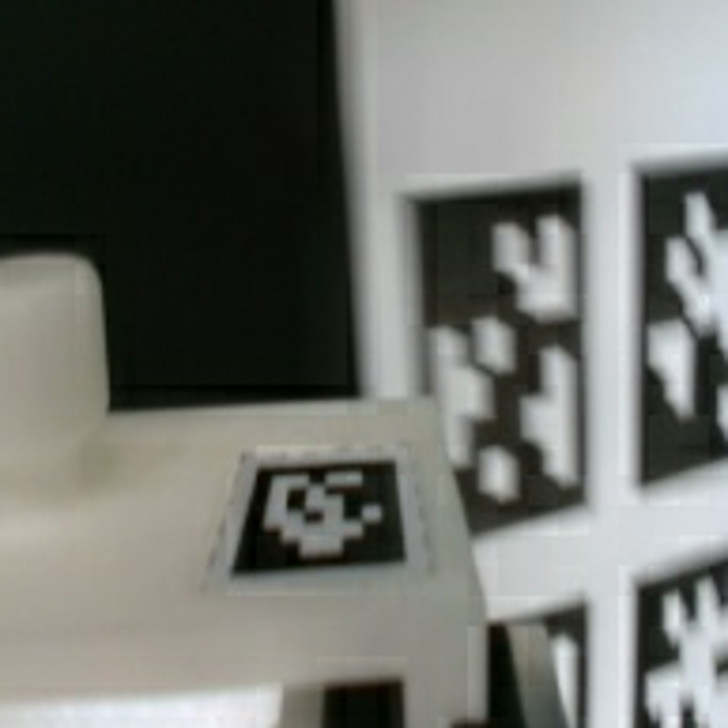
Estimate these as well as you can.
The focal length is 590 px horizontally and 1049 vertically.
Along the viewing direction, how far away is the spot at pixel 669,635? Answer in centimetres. Roughly 17.0 cm from the viewpoint.
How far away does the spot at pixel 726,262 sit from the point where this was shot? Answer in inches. I'd estimate 6.3 in.
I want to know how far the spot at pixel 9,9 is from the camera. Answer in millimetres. Roughly 108 mm.
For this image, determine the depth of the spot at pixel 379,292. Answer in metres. Depth: 0.133 m.
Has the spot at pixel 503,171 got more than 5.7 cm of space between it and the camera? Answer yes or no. Yes
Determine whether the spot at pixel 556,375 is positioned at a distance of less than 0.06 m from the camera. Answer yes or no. No
